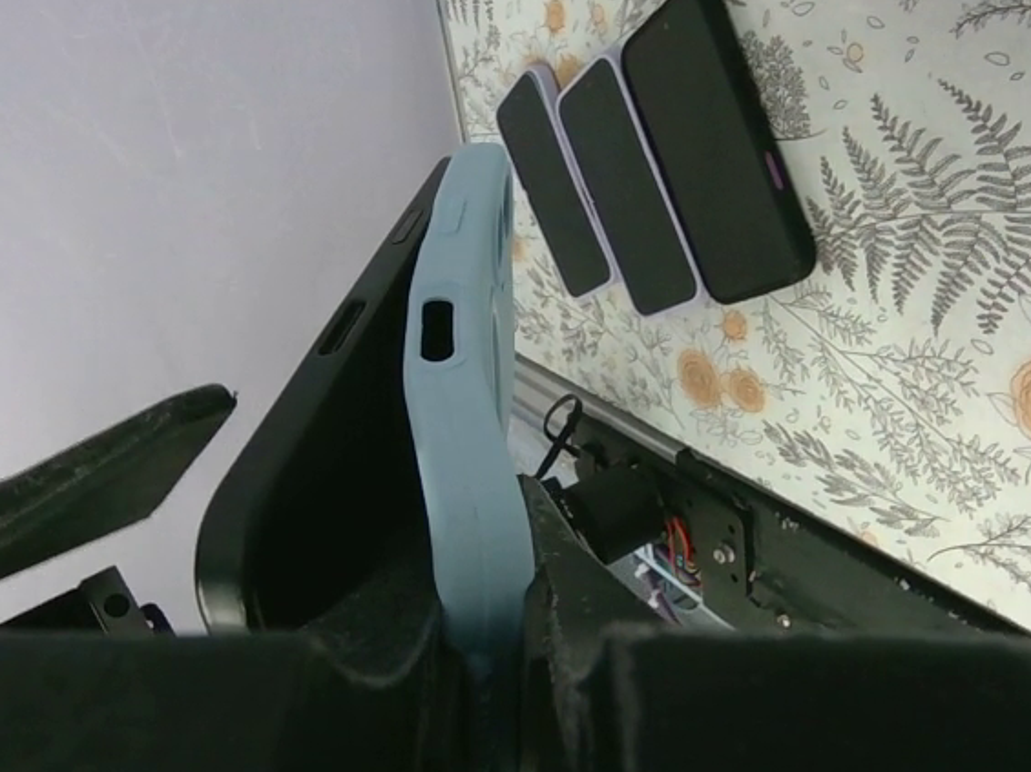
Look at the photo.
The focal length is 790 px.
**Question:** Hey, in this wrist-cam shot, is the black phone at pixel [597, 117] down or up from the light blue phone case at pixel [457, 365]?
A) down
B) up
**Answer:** B)

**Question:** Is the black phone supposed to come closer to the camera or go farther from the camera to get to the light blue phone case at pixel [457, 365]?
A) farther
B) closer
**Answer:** B)

